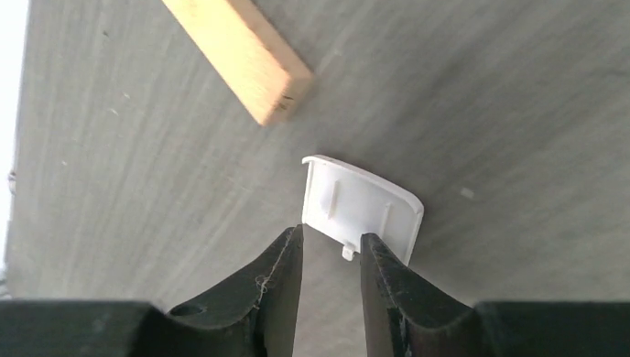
The camera sees the point at <29, 266> at a depth of 480 millimetres.
In the comparison between the point at <330, 94> and the point at <511, 36>, the closer to the camera is the point at <511, 36>.
From the lens, the point at <558, 173> is about 105 millimetres away.
Weighing the point at <44, 104> against the point at <433, 68> for camera distance, the nearer is the point at <433, 68>.
The estimated depth of the point at <418, 255> from the camera is 139 millimetres.
